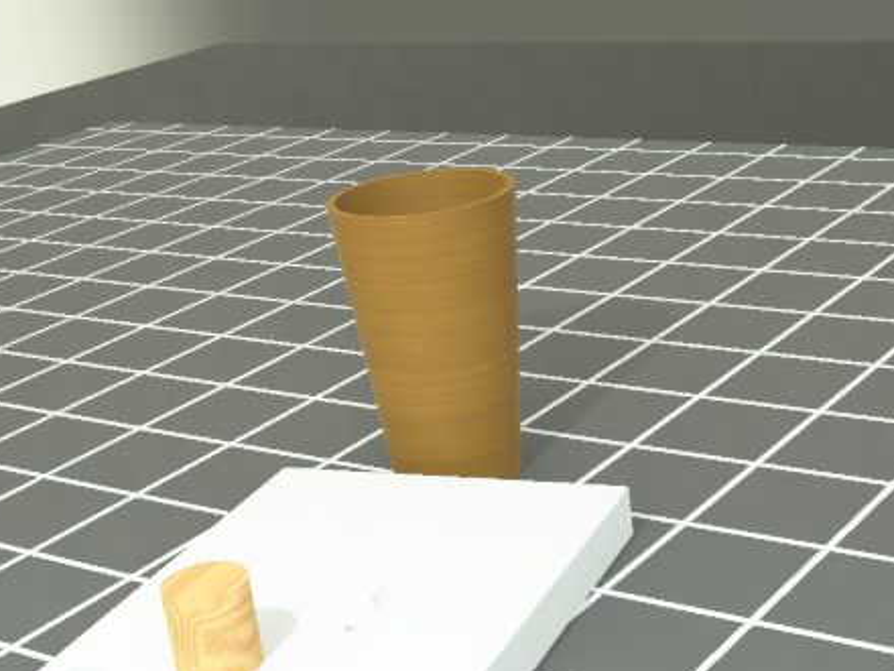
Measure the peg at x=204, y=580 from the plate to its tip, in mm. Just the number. 28
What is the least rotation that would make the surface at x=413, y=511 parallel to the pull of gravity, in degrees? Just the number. 90
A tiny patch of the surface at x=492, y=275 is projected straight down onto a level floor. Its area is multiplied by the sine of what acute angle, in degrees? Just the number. 5
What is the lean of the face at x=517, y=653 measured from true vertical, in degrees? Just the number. 0
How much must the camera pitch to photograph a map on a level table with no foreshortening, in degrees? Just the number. 72
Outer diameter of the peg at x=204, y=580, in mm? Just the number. 26
